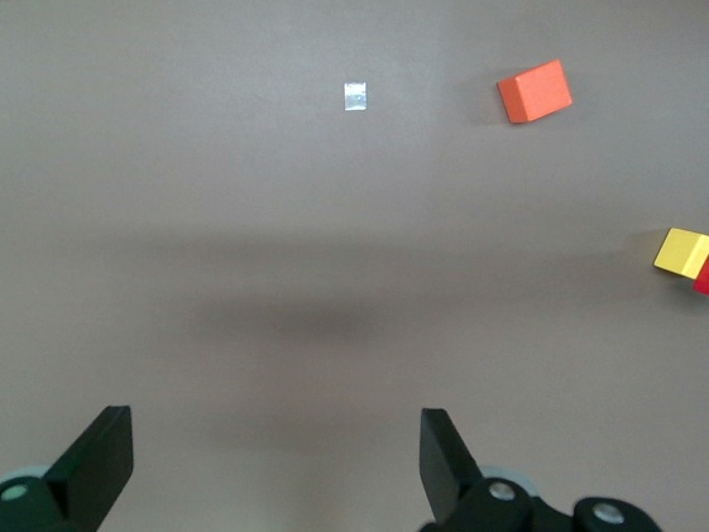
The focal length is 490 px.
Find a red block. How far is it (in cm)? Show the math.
Location: (536, 92)
Edges: (527, 70), (544, 115)
Size in the image = sqrt((544 - 527)**2 + (115 - 70)**2) = 48 px
Physical size ~ 5.0 cm
Depth = focal length * physical size / size in the image = 490 * 5.0 / 48 = 51.0 cm
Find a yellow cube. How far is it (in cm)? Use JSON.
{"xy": [685, 250], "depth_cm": 55.2}
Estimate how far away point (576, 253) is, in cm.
58.7
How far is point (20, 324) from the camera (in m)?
0.59
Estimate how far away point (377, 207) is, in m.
0.57
